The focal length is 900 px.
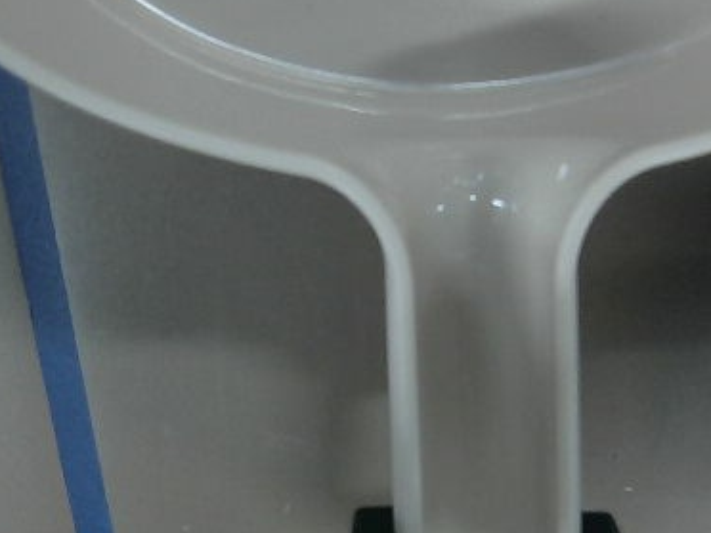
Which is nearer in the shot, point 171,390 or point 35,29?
point 35,29

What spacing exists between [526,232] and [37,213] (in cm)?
12.1

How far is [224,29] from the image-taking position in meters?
0.19

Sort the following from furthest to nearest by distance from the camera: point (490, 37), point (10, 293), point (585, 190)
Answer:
1. point (10, 293)
2. point (490, 37)
3. point (585, 190)

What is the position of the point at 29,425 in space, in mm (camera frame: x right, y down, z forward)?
(-82, 40, 228)

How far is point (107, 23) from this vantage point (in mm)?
187

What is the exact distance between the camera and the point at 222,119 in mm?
172

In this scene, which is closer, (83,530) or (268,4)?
(268,4)

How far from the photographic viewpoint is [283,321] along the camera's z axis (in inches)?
8.60

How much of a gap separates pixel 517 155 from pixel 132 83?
70 millimetres

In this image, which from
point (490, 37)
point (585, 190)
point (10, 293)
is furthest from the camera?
point (10, 293)

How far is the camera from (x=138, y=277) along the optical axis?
218 mm

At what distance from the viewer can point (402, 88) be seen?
0.20 metres

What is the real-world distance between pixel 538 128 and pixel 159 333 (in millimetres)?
103

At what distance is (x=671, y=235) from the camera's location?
0.21 metres

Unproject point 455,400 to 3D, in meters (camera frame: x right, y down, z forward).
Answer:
(0.017, 0.023, 0.153)

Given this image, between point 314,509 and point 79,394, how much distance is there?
66 mm

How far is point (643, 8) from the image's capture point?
7.43 inches

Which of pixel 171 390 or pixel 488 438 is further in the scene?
pixel 171 390

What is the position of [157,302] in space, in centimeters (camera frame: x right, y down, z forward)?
(-4.7, 0.9, 21.9)

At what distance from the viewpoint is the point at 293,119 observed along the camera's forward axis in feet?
0.60

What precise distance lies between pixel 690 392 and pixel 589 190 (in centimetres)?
9.9

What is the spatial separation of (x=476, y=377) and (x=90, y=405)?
4.50 inches
